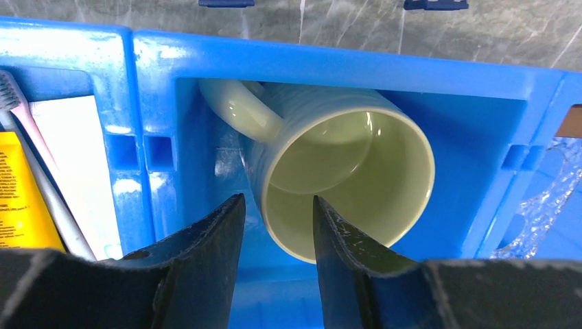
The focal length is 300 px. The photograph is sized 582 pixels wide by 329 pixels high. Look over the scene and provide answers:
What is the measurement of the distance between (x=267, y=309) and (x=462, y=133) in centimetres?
21.0

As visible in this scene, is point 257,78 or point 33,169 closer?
point 257,78

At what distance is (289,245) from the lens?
0.510 feet

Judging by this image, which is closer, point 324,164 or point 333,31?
point 333,31

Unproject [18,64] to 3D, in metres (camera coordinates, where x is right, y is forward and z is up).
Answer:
(-0.072, 0.078, 0.027)

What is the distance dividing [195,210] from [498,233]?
15.2cm

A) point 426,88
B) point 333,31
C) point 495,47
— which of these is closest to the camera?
point 426,88

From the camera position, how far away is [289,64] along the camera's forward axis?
0.09 m

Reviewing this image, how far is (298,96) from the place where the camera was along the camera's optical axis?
14.0 cm

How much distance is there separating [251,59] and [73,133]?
0.15 m

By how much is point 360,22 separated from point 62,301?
209 millimetres

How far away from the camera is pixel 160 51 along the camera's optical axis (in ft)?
0.27

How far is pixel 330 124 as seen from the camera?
21.3cm

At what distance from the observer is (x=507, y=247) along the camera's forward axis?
0.22 meters

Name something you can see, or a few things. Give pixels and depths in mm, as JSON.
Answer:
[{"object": "green mug", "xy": [344, 161], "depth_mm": 225}]

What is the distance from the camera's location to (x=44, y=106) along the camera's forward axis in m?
0.17

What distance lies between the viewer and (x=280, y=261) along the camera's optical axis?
276 mm

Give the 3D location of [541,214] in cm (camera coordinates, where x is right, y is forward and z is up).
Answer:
(18.2, 21.2, -3.5)
